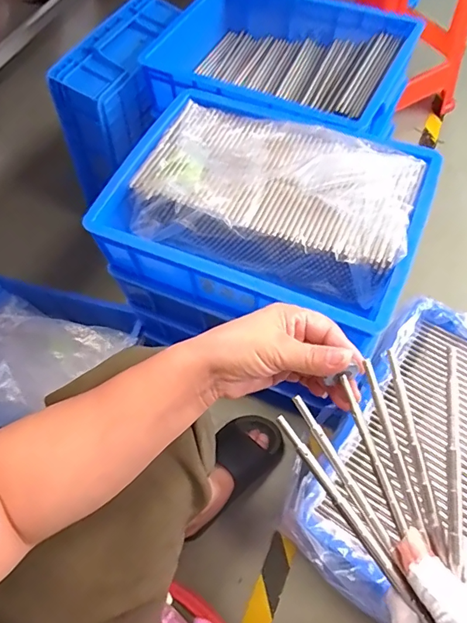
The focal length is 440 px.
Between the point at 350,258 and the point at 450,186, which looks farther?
the point at 450,186

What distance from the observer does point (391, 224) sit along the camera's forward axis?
1.837 ft

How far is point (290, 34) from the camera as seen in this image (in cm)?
87.0

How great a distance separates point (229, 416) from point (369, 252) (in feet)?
1.534

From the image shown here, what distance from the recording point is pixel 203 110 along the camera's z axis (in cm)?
68.9

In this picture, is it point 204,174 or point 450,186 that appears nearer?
point 204,174

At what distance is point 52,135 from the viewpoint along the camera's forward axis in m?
1.227

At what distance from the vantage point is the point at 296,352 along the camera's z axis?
1.123ft

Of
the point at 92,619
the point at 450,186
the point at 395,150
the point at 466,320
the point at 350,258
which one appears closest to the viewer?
the point at 92,619

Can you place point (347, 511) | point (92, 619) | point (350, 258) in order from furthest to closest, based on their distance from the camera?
point (350, 258)
point (92, 619)
point (347, 511)

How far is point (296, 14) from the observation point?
84.2 centimetres

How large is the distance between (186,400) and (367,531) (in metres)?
0.160

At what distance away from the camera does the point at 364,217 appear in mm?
573

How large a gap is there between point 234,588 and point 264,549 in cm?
7.4

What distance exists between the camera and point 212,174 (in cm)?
60.8

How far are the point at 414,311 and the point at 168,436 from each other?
1.649 feet

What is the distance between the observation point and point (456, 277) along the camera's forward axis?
101.3cm

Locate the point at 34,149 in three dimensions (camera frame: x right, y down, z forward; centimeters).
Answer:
(-56.7, -46.1, 126.5)

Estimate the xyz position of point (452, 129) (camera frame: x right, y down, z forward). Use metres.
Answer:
(0.585, -0.487, 1.190)

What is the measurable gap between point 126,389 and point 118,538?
0.493ft

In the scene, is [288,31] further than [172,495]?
Yes

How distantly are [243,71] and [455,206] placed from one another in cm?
59.8

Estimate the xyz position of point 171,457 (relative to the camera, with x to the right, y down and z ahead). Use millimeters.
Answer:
(-58, 137, 419)
